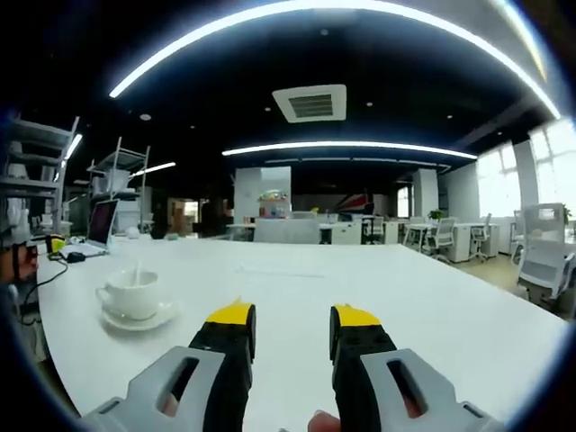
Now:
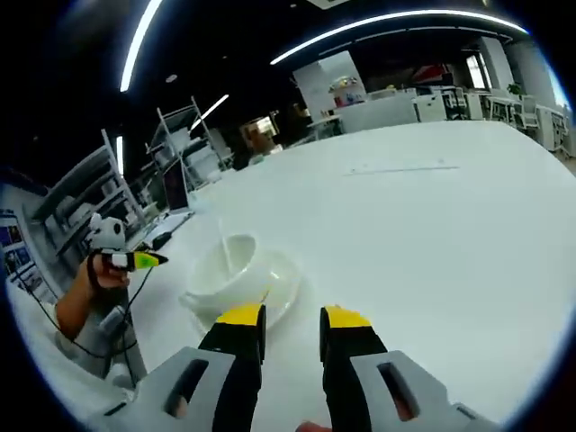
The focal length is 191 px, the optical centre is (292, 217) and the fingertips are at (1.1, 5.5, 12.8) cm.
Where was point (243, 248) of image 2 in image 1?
[149, 278]
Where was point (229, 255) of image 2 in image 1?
[138, 278]
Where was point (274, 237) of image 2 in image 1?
[171, 294]
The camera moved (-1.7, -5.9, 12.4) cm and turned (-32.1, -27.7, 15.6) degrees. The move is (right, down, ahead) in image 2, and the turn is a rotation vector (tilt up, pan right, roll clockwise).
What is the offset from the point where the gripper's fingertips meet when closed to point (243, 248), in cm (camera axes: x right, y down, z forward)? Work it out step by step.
Same point in image 1: (149, 278)
Lens distortion: too large to triangulate
Estimated depth: about 22.6 cm
Right of the camera: about -6.0 cm
Down from the camera: about 3.9 cm
From the fingertips = (right, down, depth) - fingertips = (-6.0, 3.9, 22.6) - (1.1, 5.5, 12.8) = (-7.1, -1.6, 9.8) cm
Between the fingers? no
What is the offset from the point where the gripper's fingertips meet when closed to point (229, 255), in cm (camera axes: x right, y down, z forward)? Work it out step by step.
Same point in image 1: (138, 278)
Lens distortion: too large to triangulate
Estimated depth: about 23.0 cm
Right of the camera: about -8.1 cm
Down from the camera: about 4.8 cm
From the fingertips = (right, down, depth) - fingertips = (-8.1, 4.8, 23.0) - (1.1, 5.5, 12.8) = (-9.2, -0.7, 10.2) cm
Between the fingers? no
